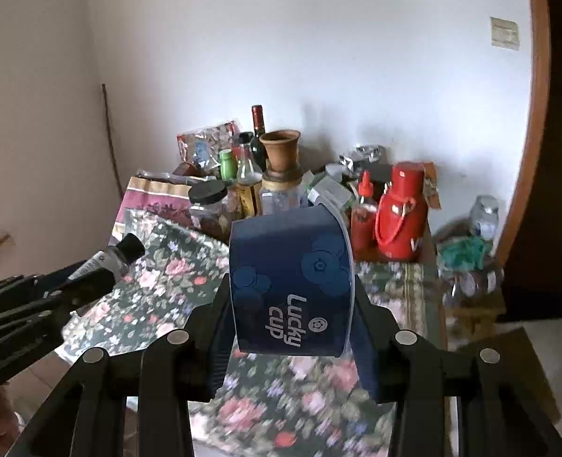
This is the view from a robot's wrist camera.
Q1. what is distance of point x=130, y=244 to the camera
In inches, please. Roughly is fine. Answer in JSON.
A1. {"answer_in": 8}

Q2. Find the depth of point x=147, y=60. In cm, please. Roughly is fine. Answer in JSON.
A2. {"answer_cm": 81}

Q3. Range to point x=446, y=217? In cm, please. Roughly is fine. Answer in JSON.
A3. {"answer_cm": 85}

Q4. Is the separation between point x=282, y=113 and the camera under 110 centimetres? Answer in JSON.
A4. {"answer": true}

